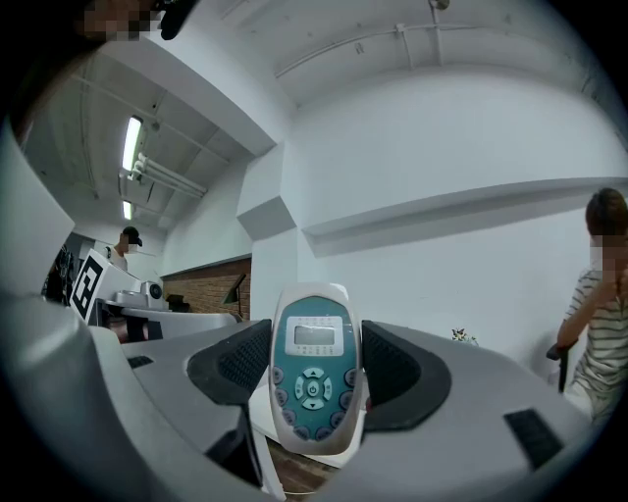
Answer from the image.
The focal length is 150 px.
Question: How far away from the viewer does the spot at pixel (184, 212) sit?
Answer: Around 288 centimetres.

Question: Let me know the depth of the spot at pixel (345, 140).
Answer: Around 90 centimetres.

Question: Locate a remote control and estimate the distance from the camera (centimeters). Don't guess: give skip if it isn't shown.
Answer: (312, 374), 7 centimetres

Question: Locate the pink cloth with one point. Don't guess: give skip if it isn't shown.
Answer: skip

